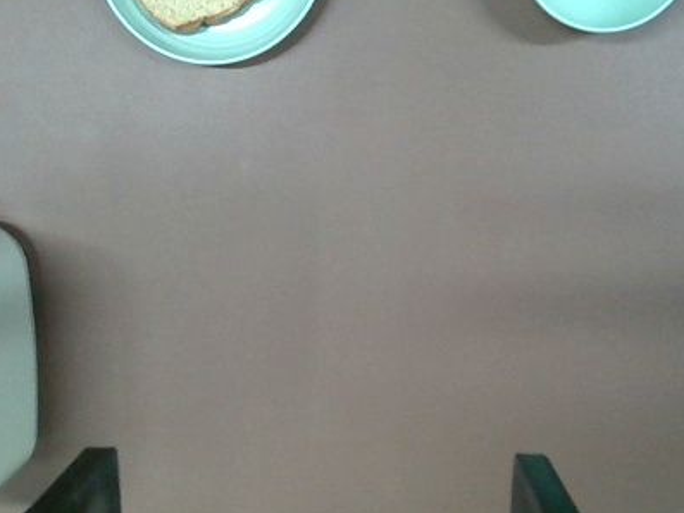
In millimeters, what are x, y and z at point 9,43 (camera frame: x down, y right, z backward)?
(-190, -297, -595)

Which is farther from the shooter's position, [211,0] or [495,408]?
[495,408]

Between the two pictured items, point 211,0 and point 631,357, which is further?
point 631,357

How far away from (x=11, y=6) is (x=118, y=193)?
18.8cm

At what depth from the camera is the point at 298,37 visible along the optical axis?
1.880 feet

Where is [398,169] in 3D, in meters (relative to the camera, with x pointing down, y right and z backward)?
(-0.077, 0.051, -0.589)

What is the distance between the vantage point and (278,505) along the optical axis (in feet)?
2.182

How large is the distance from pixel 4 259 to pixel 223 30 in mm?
276

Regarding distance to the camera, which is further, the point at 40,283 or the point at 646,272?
the point at 40,283

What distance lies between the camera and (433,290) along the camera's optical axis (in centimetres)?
60.8

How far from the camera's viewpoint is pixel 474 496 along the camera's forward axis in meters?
0.646

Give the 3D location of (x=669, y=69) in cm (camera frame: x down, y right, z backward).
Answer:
(-15.9, 27.8, -55.3)

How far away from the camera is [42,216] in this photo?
0.624 meters

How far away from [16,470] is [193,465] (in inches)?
6.30

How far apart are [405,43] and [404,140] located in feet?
0.270

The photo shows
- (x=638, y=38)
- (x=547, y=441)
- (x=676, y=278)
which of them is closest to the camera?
(x=638, y=38)

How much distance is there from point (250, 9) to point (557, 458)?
1.627 ft

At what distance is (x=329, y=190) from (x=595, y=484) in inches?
14.79

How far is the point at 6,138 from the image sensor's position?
24.11 inches

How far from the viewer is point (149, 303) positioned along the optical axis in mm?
633

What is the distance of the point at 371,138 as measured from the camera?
586mm

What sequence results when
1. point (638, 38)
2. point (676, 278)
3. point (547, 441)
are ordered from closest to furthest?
point (638, 38) < point (676, 278) < point (547, 441)

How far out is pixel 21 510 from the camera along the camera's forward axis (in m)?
0.690
